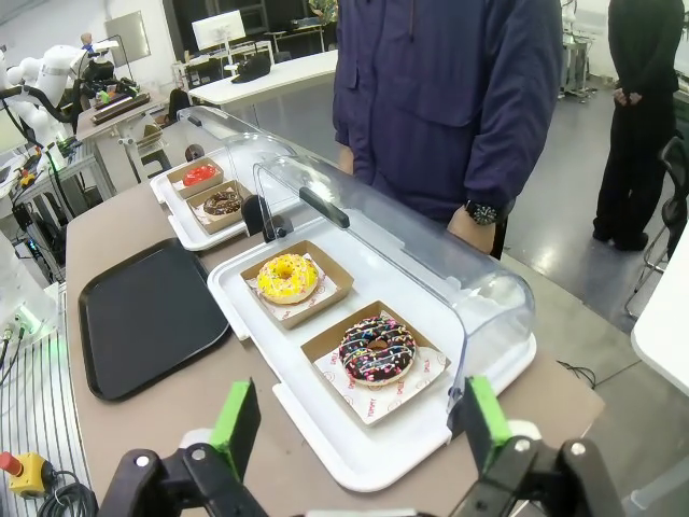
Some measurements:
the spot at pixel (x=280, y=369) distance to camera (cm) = 48
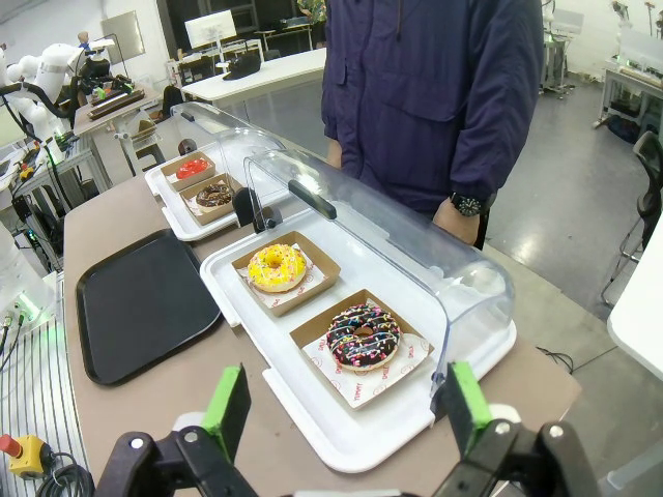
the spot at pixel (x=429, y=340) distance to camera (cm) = 46
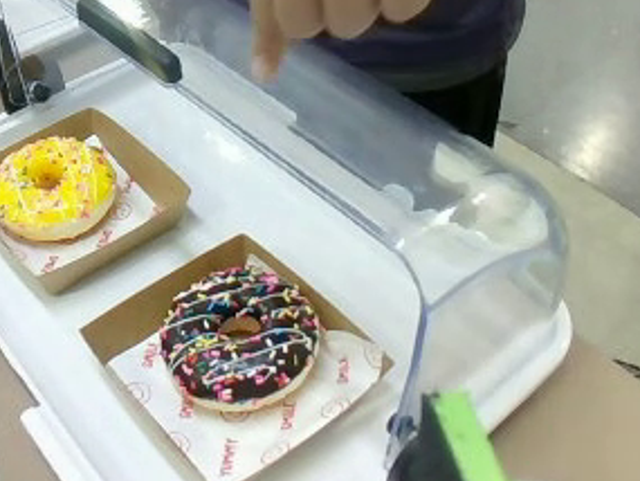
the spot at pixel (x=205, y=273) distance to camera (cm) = 50
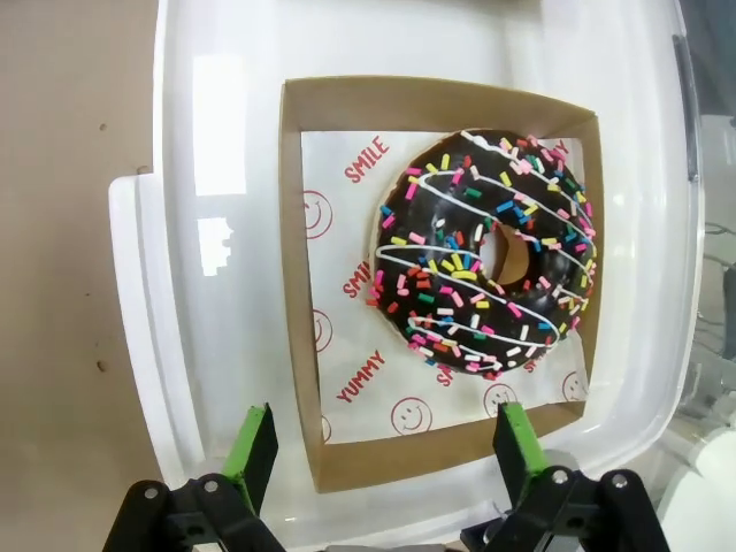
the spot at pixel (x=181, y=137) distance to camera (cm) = 13
